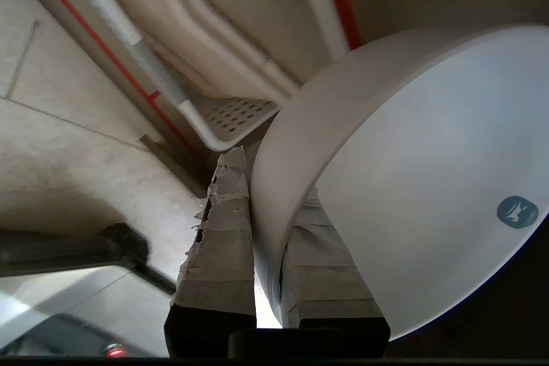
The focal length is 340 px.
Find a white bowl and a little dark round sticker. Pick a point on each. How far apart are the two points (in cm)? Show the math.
White bowl: pixel (418, 131), depth ≈ 12.4 cm
Little dark round sticker: pixel (516, 210), depth ≈ 11.9 cm
Offset across the image ≈ 4.3 cm
Depth offset = 12.4 - 11.9 = 0.5 cm
Distance = √(offset across the image² + depth offset²) = √(4.3² + 0.5²) = 4.3 cm
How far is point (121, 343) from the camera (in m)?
0.509
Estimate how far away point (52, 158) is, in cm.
59.4
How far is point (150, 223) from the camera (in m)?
0.752
